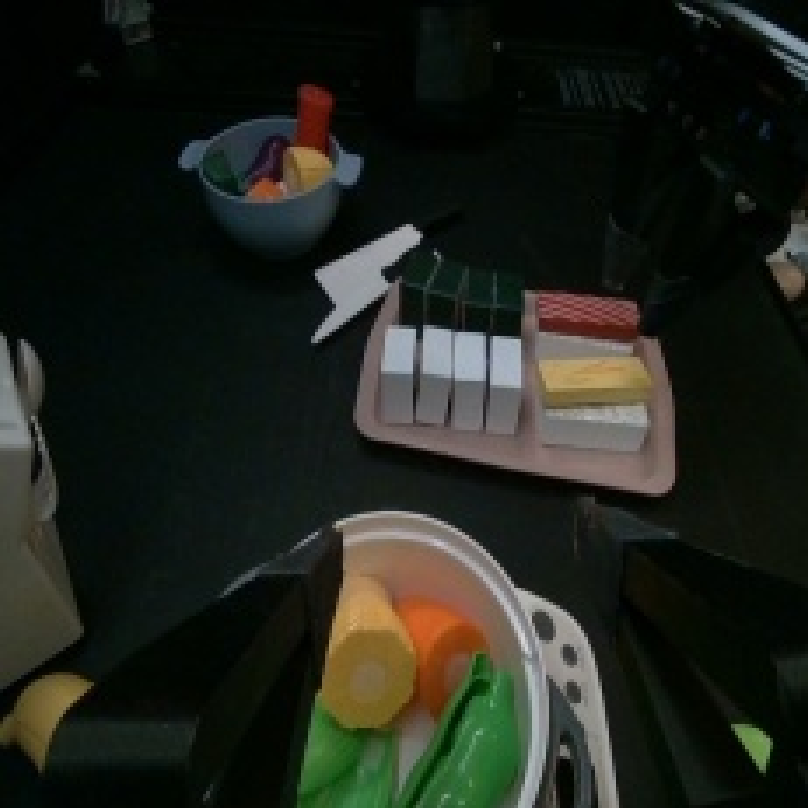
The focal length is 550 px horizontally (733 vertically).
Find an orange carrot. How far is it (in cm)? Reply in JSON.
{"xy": [445, 641], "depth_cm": 23.3}
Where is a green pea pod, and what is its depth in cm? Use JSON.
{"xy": [445, 802], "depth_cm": 20.3}
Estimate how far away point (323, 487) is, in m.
0.35
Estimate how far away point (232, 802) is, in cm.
10.3
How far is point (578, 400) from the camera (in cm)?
37.4
